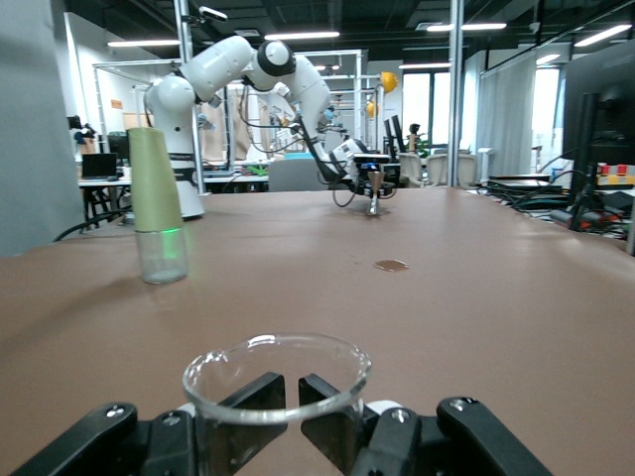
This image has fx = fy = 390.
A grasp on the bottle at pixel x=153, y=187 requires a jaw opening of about 6.4 centimetres.
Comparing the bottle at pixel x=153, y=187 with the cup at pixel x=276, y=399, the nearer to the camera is the cup.
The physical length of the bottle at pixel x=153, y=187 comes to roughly 23.1 centimetres.
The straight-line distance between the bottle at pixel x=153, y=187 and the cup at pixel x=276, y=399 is 51.0 centimetres.
